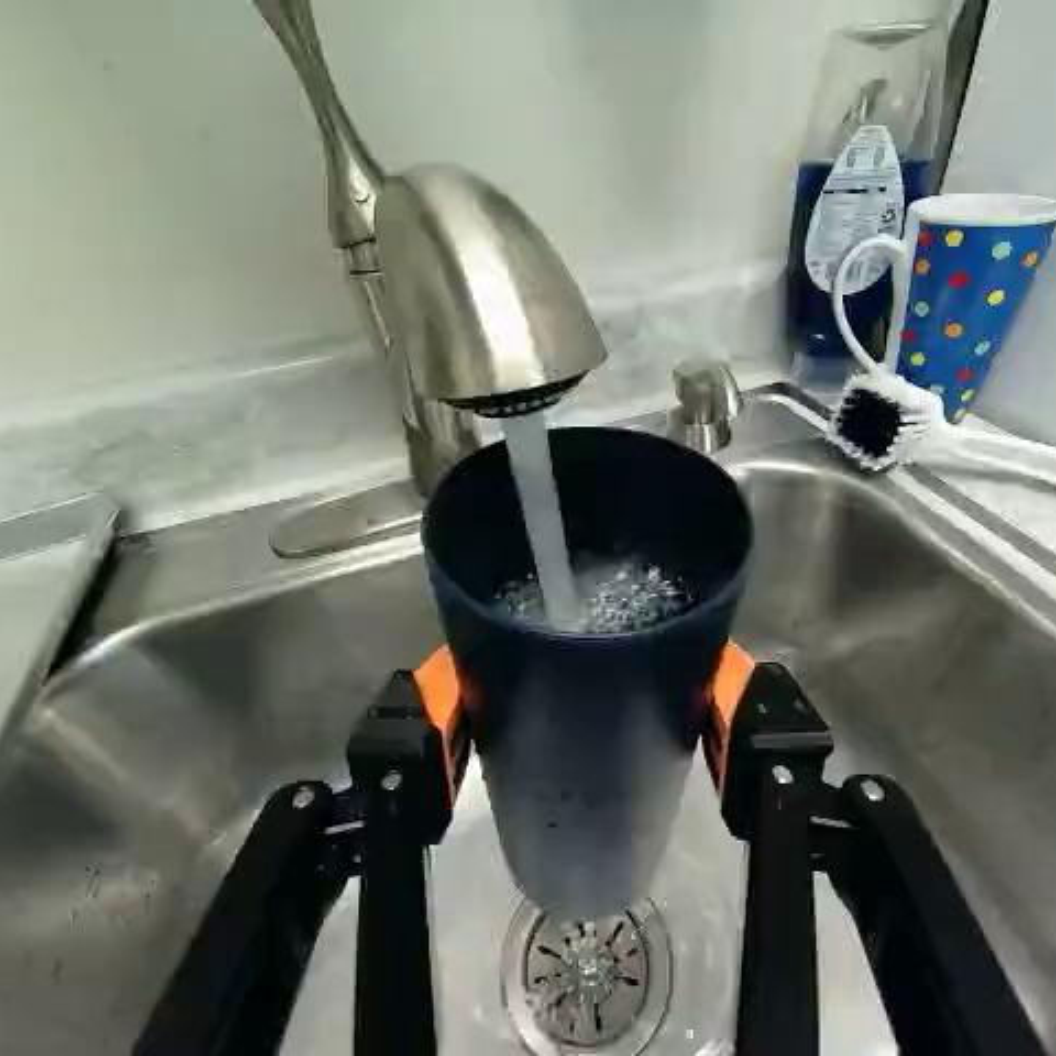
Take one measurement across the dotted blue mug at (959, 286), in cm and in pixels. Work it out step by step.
Real size ≈ 10.8 cm
Edges: (865, 240), (1014, 314)
Size in the image = √((1014 - 865)² + (314 - 240)²) = 166 px
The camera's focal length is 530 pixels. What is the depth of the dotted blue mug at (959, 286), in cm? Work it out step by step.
Depth = focal length × real size / size in the image = 530 × 10.8 / 166 = 34.5 cm
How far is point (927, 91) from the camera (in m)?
0.354
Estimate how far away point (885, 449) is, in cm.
34.5
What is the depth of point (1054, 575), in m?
0.286
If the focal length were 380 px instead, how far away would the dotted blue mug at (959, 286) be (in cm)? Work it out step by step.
Depth = focal length × real size / size in the image = 380 × 10.8 / 166 = 24.7 cm
